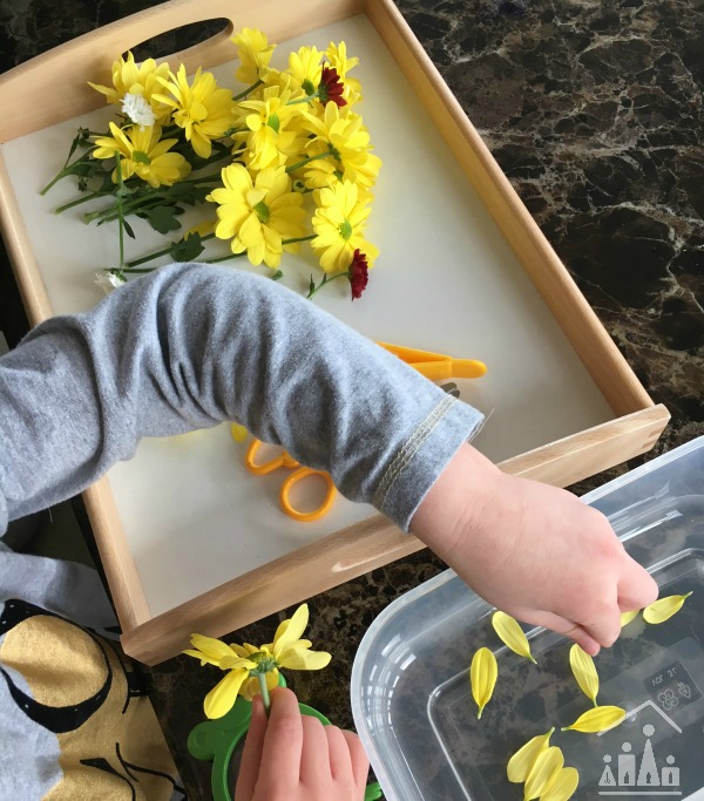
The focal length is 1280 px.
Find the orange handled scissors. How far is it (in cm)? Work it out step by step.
Pixel: (291, 481)
Edge pixels: (248, 448), (329, 510)
Apparent size = sqrt((329 - 248)^2 + (510 - 448)^2) = 102 px
Physical size ≈ 5.8 cm
Distance = focal length * physical size / apparent size = 1280 * 5.8 / 102 = 72.8 cm
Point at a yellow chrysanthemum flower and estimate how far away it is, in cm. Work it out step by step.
Pixel: (256, 662)
Edge pixels: (205, 697), (310, 642)
Apparent size = sqrt((310 - 205)^2 + (697 - 642)^2) = 119 px
Physical size ≈ 5.9 cm
Distance = focal length * physical size / apparent size = 1280 * 5.9 / 119 = 63.5 cm
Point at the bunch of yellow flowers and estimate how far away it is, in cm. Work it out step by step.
Pixel: (252, 155)
Edge pixels: (72, 146), (377, 171)
Apparent size = sqrt((377 - 72)^2 + (171 - 146)^2) = 306 px
Physical size ≈ 19.0 cm
Distance = focal length * physical size / apparent size = 1280 * 19.0 / 306 = 79.5 cm
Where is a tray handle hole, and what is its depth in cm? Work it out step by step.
Pixel: (183, 40)
Edge pixels: (123, 54), (231, 26)
Apparent size = sqrt((231 - 123)^2 + (54 - 26)^2) = 112 px
Physical size ≈ 8.3 cm
Distance = focal length * physical size / apparent size = 1280 * 8.3 / 112 = 94.9 cm
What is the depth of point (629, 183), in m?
0.85
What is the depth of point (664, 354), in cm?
80.3
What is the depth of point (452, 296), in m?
0.78
